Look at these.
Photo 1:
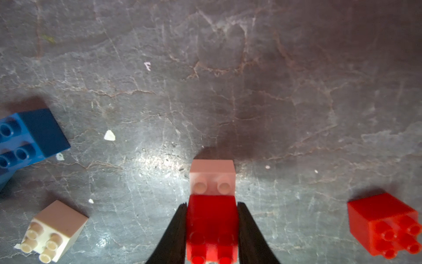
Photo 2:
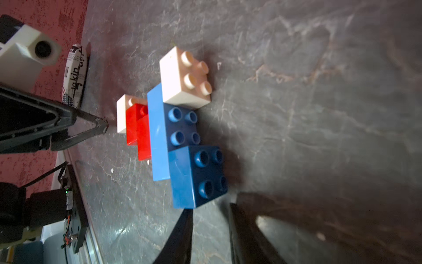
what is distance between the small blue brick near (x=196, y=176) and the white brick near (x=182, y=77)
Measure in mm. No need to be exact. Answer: 59
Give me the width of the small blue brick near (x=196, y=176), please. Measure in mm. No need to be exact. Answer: 34
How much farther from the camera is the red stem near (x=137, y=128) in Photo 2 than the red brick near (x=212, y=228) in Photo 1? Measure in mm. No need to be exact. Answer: 42
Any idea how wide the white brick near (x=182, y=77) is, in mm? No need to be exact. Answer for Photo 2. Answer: 35
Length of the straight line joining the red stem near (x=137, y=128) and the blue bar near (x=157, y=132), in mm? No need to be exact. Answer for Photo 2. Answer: 34
